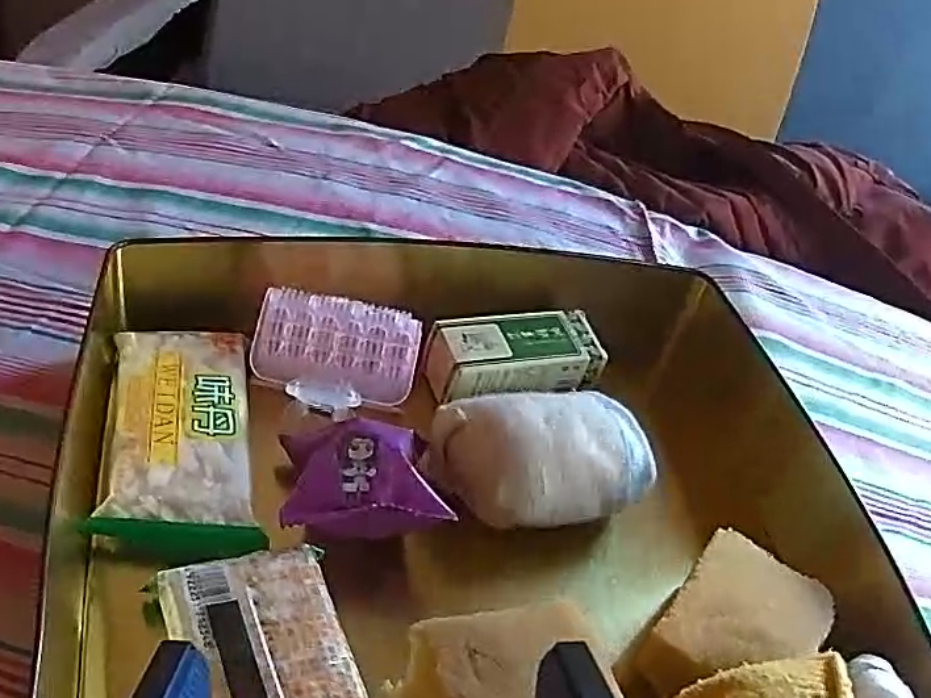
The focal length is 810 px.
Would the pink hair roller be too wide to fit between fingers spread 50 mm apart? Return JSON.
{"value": true}

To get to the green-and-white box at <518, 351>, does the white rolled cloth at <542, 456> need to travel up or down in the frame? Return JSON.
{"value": "up"}

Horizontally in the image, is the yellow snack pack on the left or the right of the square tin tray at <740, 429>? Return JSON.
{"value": "left"}

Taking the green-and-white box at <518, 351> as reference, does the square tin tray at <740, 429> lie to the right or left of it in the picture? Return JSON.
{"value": "right"}

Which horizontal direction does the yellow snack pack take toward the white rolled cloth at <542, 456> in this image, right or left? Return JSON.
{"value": "right"}

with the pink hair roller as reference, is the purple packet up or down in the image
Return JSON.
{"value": "down"}

